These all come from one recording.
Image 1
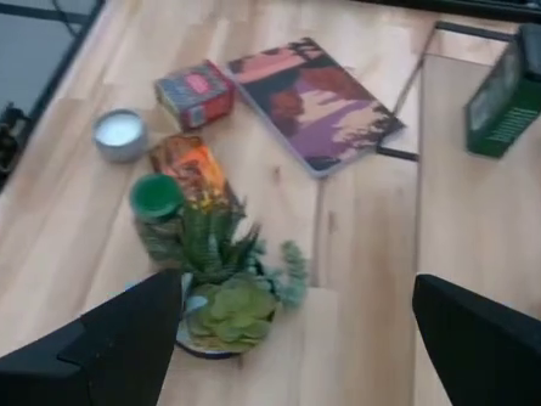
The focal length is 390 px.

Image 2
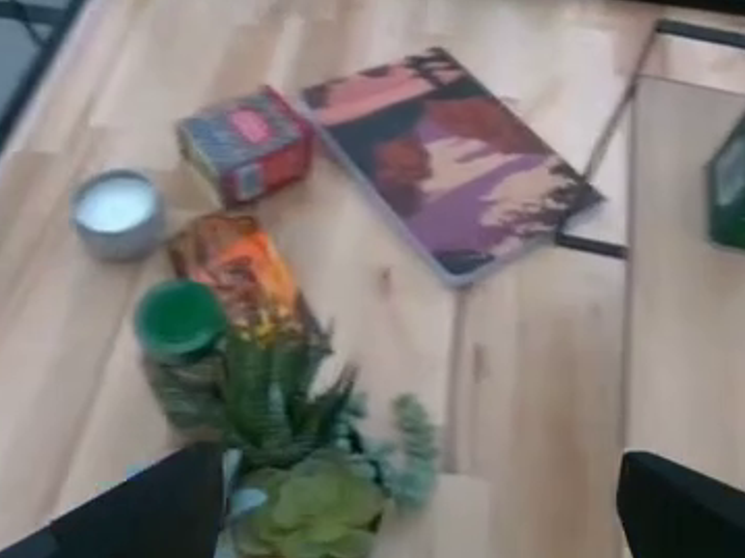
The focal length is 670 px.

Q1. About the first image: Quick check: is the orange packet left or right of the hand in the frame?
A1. Left.

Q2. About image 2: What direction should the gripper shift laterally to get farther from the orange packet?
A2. Right.

